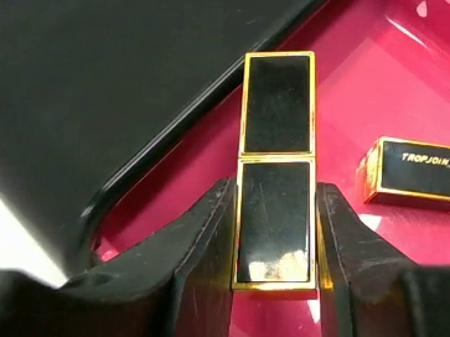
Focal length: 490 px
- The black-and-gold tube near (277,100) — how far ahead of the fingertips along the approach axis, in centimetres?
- That'd be 2.0 cm.
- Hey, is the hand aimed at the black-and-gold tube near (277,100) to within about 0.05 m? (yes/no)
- Yes
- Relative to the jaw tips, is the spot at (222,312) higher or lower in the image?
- In the image, the spot at (222,312) appears lower than the jaw tips.
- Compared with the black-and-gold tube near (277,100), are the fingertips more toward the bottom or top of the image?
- The fingertips are closer to the bottom edge than the black-and-gold tube near (277,100).
